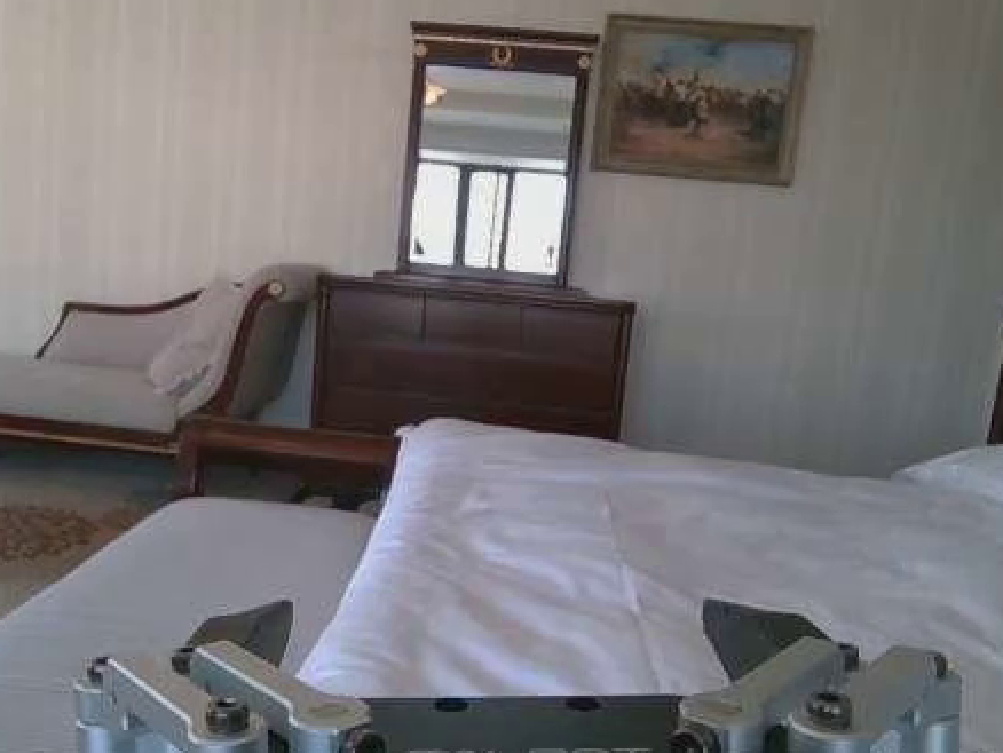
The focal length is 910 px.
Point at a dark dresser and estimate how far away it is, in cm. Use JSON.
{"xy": [413, 349], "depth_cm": 334.5}
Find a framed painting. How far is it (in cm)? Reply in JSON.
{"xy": [699, 97], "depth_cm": 358.7}
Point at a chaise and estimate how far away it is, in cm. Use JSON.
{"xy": [88, 390], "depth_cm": 325.3}
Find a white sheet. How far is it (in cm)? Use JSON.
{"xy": [534, 561], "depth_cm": 108.6}
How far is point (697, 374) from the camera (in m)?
3.760
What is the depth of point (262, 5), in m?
3.656
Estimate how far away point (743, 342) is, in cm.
372.7
